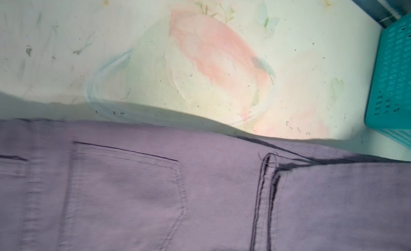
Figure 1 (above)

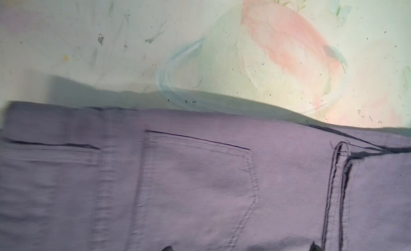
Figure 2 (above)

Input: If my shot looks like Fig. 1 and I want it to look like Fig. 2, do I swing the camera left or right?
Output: Left
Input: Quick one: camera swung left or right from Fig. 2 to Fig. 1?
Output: Right
